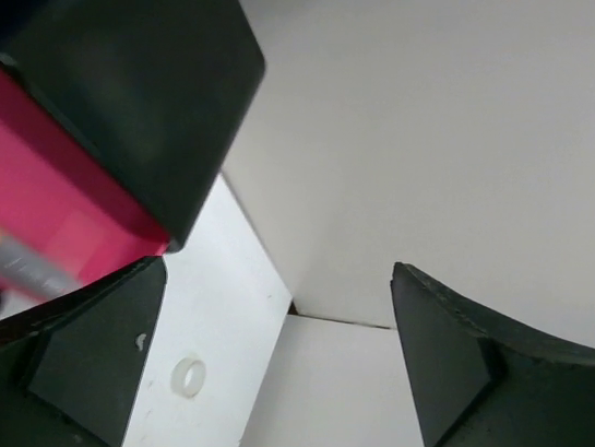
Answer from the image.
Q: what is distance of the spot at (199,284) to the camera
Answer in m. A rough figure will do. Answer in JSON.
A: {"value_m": 0.62}
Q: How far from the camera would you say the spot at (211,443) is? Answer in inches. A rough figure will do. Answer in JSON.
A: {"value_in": 26}
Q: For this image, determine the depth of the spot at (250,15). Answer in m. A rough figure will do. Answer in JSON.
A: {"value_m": 0.42}
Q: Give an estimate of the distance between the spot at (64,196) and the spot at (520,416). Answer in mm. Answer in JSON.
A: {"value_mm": 271}
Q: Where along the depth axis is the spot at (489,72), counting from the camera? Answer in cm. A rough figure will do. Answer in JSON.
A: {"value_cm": 39}
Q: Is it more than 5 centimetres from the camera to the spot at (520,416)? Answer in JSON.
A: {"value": true}
